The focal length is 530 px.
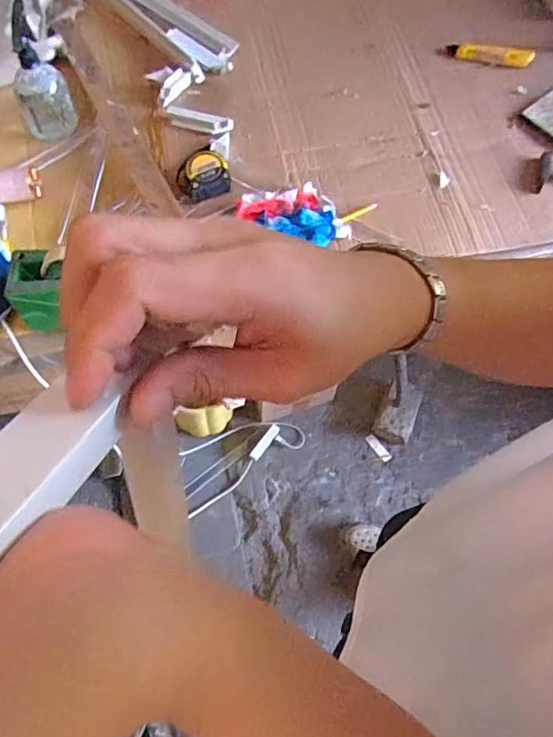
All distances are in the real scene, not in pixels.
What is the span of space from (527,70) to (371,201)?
40.9cm

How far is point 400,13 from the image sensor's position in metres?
1.151

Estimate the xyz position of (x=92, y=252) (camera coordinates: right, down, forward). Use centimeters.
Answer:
(-5.7, -3.6, 16.3)

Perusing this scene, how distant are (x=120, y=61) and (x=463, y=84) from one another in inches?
24.32

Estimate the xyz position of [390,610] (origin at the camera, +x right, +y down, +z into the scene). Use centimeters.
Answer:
(9.9, 21.1, 46.3)

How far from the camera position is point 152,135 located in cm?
91.9

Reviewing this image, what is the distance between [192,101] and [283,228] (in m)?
0.325

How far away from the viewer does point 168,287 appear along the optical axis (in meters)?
0.157

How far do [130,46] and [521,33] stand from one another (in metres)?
0.871

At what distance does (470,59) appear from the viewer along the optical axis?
1003 mm

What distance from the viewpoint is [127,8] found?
3.523 ft

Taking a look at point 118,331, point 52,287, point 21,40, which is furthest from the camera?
point 21,40

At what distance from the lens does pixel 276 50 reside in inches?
39.40

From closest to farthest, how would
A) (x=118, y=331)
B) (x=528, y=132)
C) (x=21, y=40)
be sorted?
1. (x=118, y=331)
2. (x=21, y=40)
3. (x=528, y=132)

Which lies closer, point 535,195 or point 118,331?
point 118,331

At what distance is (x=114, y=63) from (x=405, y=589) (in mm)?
1012

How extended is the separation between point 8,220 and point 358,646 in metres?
0.779

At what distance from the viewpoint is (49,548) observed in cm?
13.2

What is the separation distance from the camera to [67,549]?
0.431 ft

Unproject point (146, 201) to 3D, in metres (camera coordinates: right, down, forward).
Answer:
(-0.202, -0.256, 0.822)

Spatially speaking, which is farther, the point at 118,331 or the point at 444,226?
the point at 444,226

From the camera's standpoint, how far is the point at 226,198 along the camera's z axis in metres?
0.845

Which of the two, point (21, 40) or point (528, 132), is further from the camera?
point (528, 132)
